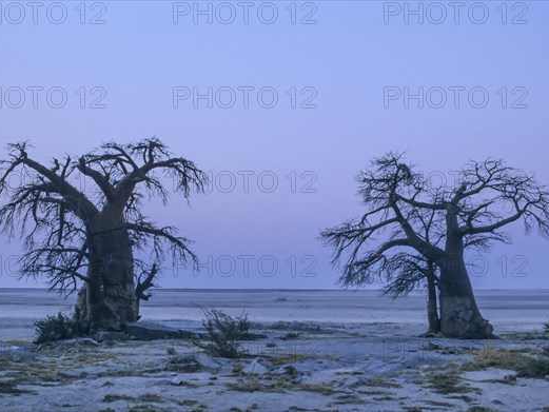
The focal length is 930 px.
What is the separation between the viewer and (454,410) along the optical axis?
14.2m

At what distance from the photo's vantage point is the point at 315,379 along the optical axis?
17514mm

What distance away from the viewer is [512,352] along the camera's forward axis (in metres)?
21.8

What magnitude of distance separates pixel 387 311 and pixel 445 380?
49.3 metres

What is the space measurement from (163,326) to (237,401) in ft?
47.4

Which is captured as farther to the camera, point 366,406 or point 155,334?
point 155,334

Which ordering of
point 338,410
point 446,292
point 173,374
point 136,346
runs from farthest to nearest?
point 446,292 > point 136,346 > point 173,374 > point 338,410

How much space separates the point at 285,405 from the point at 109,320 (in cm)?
1492

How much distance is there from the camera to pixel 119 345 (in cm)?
2487

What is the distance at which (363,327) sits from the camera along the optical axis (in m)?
39.1

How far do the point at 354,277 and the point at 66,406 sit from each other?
1646 cm

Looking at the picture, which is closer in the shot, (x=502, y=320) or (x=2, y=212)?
(x=2, y=212)

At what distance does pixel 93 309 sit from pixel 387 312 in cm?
3783

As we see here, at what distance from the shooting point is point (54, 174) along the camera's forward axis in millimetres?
28746

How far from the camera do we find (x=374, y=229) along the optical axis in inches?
1162

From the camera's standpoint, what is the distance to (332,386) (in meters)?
16.7

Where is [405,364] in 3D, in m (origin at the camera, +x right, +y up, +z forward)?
(2.74, -3.31, 19.45)

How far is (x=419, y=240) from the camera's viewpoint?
1149 inches

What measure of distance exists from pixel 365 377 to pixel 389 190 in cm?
1196

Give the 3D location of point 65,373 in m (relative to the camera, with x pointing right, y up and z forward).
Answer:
(-3.92, -3.15, 17.46)

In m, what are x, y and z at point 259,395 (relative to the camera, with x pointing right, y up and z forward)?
(-0.24, -3.14, 15.37)

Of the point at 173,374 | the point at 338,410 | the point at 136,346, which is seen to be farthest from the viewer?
the point at 136,346

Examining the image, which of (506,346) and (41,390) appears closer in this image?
(41,390)
